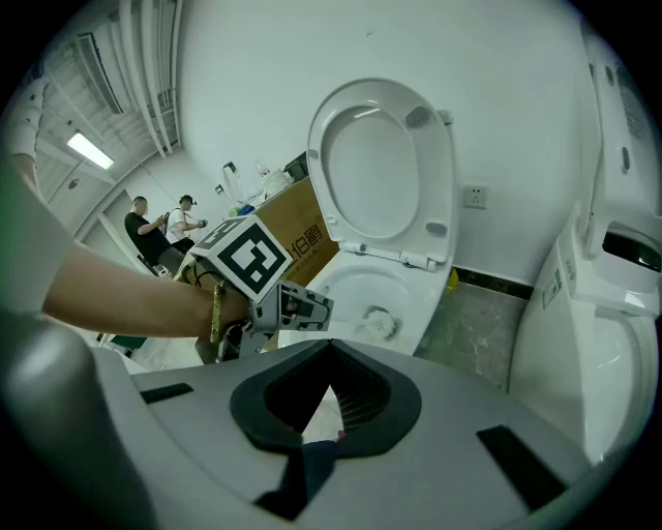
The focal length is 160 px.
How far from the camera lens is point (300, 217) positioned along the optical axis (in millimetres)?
640

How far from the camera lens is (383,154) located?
10.39 inches

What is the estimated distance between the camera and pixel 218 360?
13.4cm

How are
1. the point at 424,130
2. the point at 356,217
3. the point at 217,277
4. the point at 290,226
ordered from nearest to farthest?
the point at 217,277 → the point at 424,130 → the point at 356,217 → the point at 290,226

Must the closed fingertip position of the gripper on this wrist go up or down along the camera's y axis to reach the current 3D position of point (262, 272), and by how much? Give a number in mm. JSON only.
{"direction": "up", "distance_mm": 45}

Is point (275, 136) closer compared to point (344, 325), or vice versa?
point (344, 325)

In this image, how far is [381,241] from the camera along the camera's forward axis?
40.8cm

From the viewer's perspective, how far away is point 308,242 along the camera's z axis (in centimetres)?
69.1

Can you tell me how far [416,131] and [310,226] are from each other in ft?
1.78

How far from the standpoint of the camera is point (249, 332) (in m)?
0.15

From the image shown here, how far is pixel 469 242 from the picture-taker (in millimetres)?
510

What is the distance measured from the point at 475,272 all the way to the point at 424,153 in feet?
2.17

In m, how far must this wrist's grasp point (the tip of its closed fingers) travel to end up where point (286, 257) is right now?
0.09

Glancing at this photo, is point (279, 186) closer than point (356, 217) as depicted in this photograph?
No

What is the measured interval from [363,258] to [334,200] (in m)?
0.20

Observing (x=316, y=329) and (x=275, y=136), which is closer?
(x=316, y=329)

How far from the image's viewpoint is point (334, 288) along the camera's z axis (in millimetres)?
534

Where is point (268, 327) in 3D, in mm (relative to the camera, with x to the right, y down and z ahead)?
(-64, 66, 150)

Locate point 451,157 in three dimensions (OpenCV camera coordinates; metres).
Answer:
(0.189, -0.166, 0.180)

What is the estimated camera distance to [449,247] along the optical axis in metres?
0.27

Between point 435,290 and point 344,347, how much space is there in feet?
1.06

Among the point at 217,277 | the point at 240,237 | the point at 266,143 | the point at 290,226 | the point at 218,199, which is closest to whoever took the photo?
the point at 240,237

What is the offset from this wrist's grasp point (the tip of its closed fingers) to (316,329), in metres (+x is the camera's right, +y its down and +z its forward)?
(-0.015, 0.051, 0.131)

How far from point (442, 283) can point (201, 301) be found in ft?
1.43

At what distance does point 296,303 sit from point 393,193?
286mm

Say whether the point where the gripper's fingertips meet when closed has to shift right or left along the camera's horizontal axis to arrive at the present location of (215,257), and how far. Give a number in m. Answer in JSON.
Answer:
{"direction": "left", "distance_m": 0.087}

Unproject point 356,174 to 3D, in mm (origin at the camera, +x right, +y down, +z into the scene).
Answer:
(62, -211, 337)
